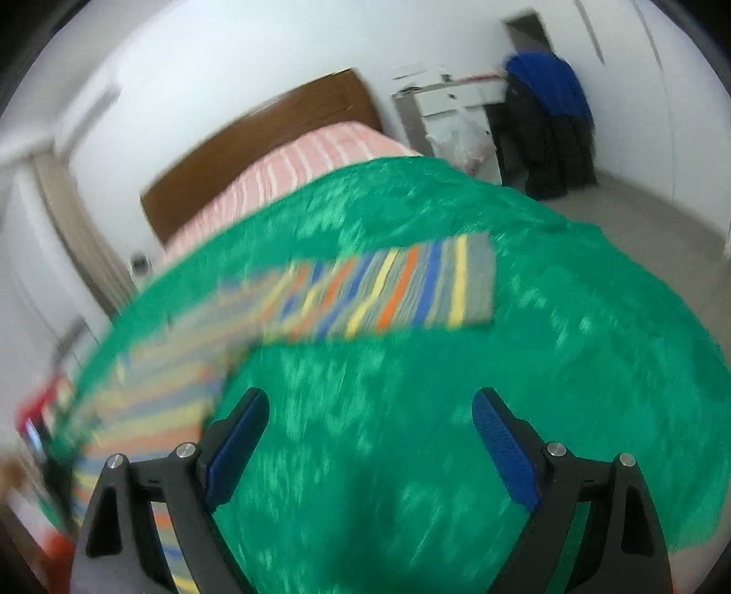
Which one is farther, camera-wise: the spot at pixel [247, 383] or the spot at pixel [448, 539]?
=> Depth comparison of the spot at pixel [247, 383] and the spot at pixel [448, 539]: the farther is the spot at pixel [247, 383].
Give me the direct distance from the spot at pixel [181, 304] to the spot at pixel [486, 143].
=> The distance separating the spot at pixel [181, 304] and the spot at pixel [486, 143] is roughly 1.734 m.
Which is farther away in this picture, the spot at pixel [181, 304] or the spot at pixel [436, 522]?
=> Measured from the camera, the farther of the spot at pixel [181, 304] and the spot at pixel [436, 522] is the spot at pixel [181, 304].
Give the depth of the spot at pixel [516, 161] relative to the camera.
=> The distance between the lens and the spot at pixel [516, 161] is 1.455 m.
Is the spot at pixel [165, 395] or the spot at pixel [486, 143] the nearer one?
=> Between the spot at pixel [165, 395] and the spot at pixel [486, 143], the one that comes first in depth is the spot at pixel [165, 395].
Distance of the spot at pixel [165, 395] relative to the spot at pixel [247, 383]?
=> The spot at pixel [165, 395] lies at a distance from the spot at pixel [247, 383] of about 0.143 m.
